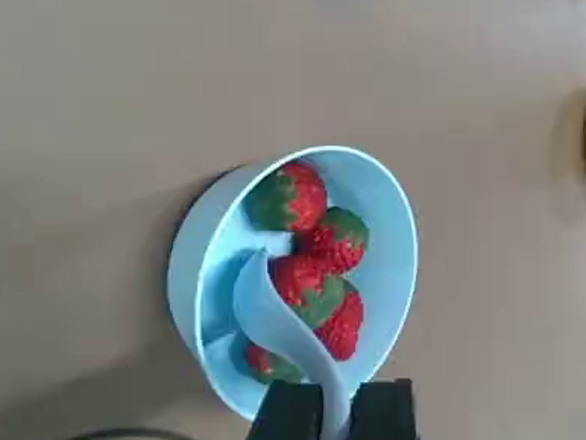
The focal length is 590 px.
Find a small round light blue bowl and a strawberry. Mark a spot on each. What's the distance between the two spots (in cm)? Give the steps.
Small round light blue bowl: pixel (213, 328), depth ≈ 25.5 cm
Strawberry: pixel (287, 202), depth ≈ 24.7 cm
Gap in the image plane ≈ 6.4 cm
Depth gap = 25.5 - 24.7 = 0.8 cm
Total distance = sqrt(gap in the image plane^2 + depth gap^2) = sqrt(6.4^2 + 0.8^2) = 6.4 cm
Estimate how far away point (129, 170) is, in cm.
23.1
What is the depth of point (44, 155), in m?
0.208
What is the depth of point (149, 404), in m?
0.249
